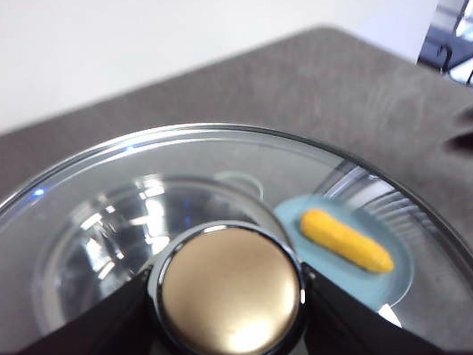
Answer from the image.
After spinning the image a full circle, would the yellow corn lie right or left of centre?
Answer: right
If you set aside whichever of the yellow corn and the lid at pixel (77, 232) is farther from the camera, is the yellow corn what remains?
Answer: no
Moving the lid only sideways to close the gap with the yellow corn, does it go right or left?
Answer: right
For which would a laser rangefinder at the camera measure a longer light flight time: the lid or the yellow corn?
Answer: the yellow corn
